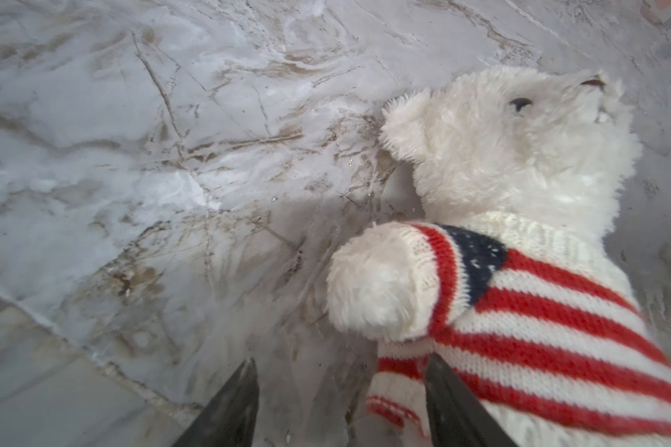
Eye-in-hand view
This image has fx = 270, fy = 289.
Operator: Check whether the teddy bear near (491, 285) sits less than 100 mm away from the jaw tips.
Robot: Yes.
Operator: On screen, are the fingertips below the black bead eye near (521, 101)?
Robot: Yes.
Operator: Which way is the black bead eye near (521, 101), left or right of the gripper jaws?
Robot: right
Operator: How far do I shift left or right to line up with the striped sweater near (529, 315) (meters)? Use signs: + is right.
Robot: 0.070
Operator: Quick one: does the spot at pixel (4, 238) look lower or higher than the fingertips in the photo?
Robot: Higher.
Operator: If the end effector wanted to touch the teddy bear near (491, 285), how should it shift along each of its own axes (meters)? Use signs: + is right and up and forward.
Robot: [0.059, 0.020, 0.021]
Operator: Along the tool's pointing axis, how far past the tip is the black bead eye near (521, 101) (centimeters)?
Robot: 8.8
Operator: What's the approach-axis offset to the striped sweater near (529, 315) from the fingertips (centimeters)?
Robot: 1.2
